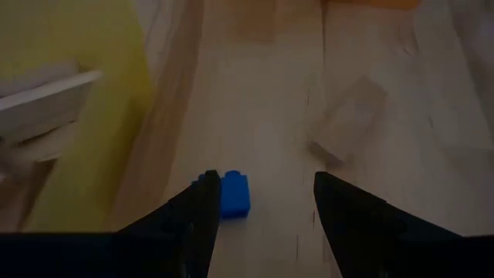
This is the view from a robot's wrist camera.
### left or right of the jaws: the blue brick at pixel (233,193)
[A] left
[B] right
A

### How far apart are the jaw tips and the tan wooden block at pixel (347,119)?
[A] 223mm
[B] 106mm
B

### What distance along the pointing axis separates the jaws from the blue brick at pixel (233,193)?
24mm.

